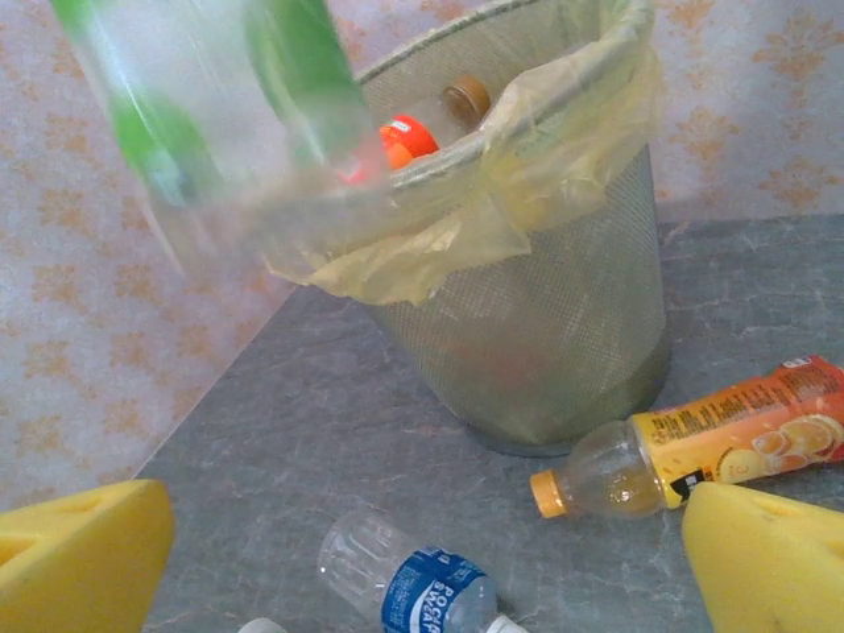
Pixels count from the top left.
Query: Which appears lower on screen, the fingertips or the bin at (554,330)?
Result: the fingertips
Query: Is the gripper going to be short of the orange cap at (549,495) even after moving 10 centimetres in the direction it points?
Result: yes
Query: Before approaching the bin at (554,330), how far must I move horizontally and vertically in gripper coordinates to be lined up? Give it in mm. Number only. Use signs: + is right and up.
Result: (77, -75)
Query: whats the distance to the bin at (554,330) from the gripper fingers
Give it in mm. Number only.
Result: 235
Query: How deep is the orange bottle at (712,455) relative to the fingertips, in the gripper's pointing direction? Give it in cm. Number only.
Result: 17.5
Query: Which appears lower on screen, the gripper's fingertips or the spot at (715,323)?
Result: the gripper's fingertips
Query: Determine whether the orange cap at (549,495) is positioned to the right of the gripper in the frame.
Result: yes
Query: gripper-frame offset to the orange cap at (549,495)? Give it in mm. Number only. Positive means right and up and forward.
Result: (83, -193, 192)
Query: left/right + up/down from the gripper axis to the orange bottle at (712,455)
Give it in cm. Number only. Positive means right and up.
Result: (17.4, -14.3)
